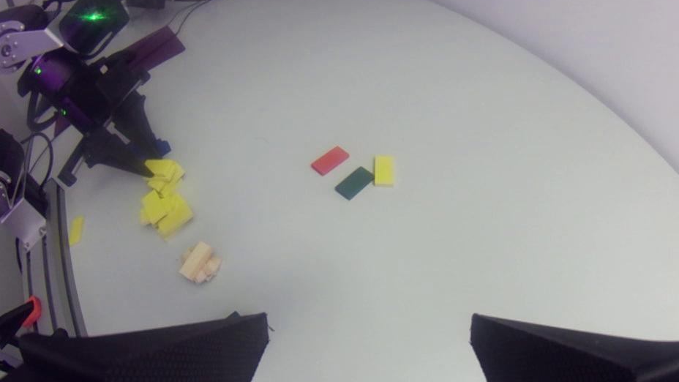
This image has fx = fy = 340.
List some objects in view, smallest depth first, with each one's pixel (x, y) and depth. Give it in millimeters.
- beige wooden block: [200, 254]; 300 mm
- yellow block: [155, 208]; 313 mm
- yellow block: [181, 213]; 323 mm
- yellow block: [164, 169]; 326 mm
- dark green block: [361, 177]; 366 mm
- yellow block: [383, 165]; 374 mm
- red block: [336, 156]; 380 mm

